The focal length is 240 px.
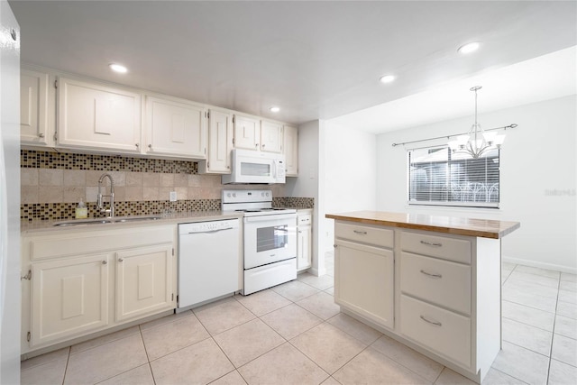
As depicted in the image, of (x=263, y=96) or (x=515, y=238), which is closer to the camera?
(x=263, y=96)

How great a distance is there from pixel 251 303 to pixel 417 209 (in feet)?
12.1

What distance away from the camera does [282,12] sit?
4.49ft

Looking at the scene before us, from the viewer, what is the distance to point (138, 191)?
2.56 metres

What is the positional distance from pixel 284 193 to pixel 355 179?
1796 mm

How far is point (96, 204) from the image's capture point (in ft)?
7.61

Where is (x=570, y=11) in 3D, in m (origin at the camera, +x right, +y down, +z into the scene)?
(1.57, -1.01, 1.35)

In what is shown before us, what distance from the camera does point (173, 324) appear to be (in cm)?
215

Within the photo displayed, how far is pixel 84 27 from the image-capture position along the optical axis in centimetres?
148

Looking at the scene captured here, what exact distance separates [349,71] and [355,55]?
0.25 m

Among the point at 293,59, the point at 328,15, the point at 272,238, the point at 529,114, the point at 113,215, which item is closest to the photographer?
the point at 328,15

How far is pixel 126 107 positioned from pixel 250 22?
1480 mm

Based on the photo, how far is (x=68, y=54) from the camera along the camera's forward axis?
175cm

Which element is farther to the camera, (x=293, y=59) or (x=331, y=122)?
(x=331, y=122)

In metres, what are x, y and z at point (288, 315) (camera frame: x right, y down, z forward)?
(0.00, 1.16, 2.30)

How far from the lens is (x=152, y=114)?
92.8 inches

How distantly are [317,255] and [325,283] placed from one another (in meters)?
0.39

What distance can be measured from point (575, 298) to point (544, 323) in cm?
87

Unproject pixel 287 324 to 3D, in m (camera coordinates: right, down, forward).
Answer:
(-0.01, 1.16, 2.14)

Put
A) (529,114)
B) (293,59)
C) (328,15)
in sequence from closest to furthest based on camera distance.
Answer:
(328,15) < (293,59) < (529,114)

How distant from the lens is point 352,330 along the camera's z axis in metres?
2.05

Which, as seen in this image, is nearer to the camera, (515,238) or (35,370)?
(35,370)

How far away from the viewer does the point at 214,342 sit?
1894 mm
